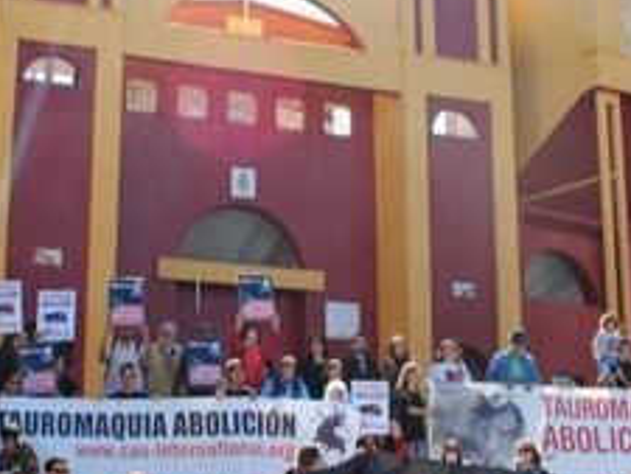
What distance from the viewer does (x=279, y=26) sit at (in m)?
28.0

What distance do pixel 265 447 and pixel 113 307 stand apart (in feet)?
12.0

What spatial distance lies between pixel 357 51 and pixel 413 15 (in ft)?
4.16

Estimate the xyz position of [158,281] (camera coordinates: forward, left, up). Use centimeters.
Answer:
(2473, 270, -77)

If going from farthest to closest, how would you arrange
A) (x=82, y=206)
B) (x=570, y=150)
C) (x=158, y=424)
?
(x=570, y=150)
(x=82, y=206)
(x=158, y=424)

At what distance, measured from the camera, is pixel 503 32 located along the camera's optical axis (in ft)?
89.7

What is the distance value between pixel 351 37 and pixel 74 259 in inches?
273

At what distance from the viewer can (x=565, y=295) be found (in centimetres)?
3060

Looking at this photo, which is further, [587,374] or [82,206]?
[587,374]

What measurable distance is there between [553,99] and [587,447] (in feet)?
38.3

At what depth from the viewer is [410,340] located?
25.4m

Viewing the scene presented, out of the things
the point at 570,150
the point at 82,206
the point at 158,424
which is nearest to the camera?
the point at 158,424

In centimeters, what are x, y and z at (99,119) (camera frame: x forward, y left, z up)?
(2416, 364, 199)

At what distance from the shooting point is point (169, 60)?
25.0 metres

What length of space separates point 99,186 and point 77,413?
853cm

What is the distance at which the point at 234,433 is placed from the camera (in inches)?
628

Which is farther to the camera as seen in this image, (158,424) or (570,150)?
(570,150)

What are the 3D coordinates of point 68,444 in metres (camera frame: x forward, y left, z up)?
(15.91, 2.75, -2.31)

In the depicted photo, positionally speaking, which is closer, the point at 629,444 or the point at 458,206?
the point at 629,444

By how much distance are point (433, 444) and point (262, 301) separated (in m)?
3.83

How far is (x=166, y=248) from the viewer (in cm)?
2496

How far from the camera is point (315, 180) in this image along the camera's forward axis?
26383 mm

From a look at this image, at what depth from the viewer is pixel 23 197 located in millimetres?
23526
